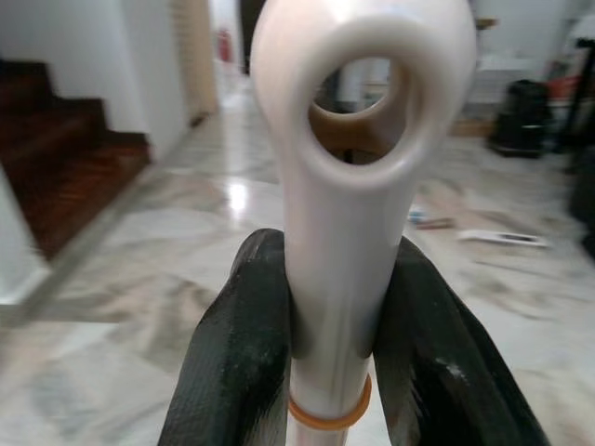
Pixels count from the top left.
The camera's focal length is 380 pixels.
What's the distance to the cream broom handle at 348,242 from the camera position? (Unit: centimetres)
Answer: 6.1 cm.
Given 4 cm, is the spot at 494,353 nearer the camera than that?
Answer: No.
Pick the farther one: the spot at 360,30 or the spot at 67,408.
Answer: The spot at 67,408.
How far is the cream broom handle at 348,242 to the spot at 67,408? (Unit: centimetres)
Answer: 108.5 cm.
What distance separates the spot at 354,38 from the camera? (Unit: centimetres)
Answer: 6.9 cm.
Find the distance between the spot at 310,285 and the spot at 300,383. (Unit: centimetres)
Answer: 3.3 cm.
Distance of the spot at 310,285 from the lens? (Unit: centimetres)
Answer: 6.9 cm.
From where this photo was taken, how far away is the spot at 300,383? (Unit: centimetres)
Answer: 8.9 cm.
